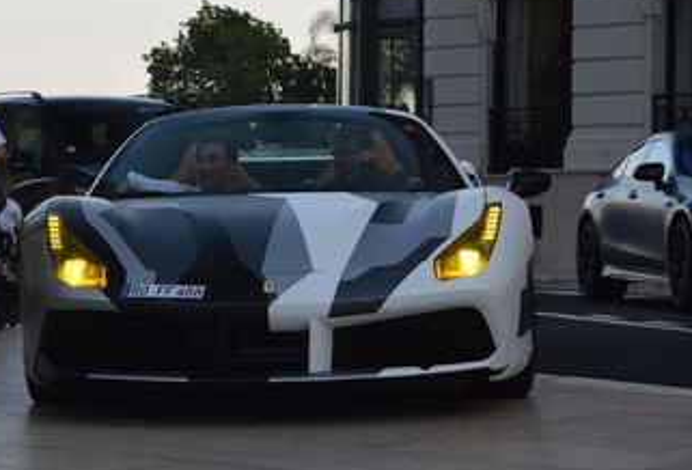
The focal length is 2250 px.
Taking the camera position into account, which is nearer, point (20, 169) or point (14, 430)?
point (14, 430)

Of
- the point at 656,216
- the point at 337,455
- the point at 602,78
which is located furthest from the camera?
the point at 602,78

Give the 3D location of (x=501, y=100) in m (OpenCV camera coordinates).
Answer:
(2.31, -2.01, 33.58)

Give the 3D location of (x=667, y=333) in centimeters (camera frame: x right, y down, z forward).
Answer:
(203, 62, 1431)

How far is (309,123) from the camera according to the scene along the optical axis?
1012 cm

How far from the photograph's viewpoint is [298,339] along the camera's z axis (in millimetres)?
8703

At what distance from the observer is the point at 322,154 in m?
9.91

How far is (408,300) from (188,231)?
0.96 meters

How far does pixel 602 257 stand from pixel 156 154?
9.36 m

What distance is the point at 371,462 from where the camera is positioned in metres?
7.74

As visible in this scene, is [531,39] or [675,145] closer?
[675,145]

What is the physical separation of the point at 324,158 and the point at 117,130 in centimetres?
1040

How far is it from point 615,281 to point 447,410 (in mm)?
9858

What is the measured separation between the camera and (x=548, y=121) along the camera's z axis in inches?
1291

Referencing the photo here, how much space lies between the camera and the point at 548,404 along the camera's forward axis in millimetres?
9666

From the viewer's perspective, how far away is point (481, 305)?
889 cm

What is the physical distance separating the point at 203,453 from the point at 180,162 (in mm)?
2274

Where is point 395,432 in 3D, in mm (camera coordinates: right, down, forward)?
(189, 755, 8614)

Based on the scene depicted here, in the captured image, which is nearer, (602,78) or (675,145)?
(675,145)

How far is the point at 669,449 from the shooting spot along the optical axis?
811cm

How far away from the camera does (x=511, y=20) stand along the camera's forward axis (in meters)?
33.6

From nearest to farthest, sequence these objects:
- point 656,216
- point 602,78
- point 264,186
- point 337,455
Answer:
1. point 337,455
2. point 264,186
3. point 656,216
4. point 602,78

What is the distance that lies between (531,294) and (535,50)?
79.1ft
